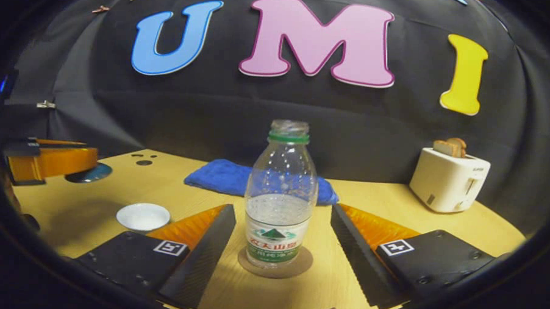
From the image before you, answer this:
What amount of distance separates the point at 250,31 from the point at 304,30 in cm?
16.5

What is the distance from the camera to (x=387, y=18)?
0.408 metres

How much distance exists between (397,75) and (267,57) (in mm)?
401

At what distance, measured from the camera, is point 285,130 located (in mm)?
180

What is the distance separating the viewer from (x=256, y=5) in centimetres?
45.7

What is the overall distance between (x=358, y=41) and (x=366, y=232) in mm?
592

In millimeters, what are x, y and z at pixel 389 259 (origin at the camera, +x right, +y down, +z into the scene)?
(49, 51, 65)

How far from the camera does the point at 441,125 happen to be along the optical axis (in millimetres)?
506

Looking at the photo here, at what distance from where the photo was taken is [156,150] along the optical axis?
66.0 centimetres

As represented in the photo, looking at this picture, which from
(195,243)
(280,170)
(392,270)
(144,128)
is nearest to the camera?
(392,270)

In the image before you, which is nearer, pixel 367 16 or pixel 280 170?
pixel 280 170

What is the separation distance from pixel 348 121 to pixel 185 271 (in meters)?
0.586

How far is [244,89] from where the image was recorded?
570 millimetres

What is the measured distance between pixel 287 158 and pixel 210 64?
54.1cm

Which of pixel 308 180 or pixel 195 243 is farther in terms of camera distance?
pixel 308 180

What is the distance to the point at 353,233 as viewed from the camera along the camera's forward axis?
0.330ft

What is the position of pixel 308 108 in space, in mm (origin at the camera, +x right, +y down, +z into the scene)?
(97, -152, 567)

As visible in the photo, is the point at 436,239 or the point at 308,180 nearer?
the point at 436,239

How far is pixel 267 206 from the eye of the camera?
17.8 centimetres

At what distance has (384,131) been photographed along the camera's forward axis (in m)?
0.555

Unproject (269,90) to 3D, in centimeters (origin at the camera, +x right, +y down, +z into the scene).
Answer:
(-1.5, -21.3, 56.2)

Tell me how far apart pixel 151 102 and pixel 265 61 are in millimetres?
437

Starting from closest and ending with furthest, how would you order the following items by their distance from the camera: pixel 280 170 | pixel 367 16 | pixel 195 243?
pixel 195 243 < pixel 280 170 < pixel 367 16
